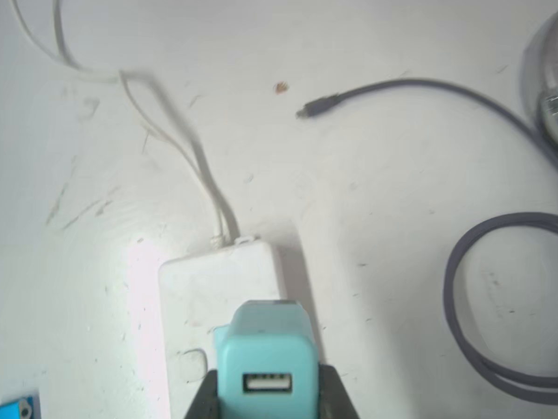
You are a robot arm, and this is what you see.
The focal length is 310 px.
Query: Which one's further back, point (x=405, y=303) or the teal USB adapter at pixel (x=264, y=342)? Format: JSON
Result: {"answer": "point (x=405, y=303)"}
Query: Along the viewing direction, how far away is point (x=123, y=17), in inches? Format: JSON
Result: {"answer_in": 11.4}
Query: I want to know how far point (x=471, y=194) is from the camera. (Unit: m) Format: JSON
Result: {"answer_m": 0.236}
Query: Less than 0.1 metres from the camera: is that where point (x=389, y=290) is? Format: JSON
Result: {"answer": false}
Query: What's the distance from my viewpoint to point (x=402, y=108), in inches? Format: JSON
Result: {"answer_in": 10.0}
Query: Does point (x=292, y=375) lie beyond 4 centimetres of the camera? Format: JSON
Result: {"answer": true}
